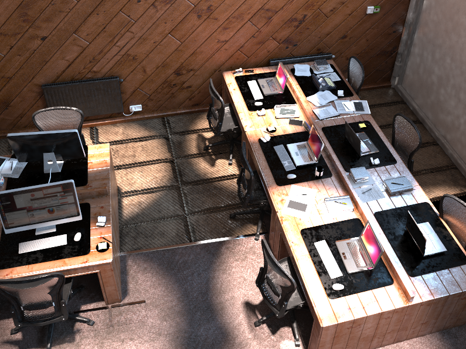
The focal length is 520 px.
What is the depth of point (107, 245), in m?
5.116
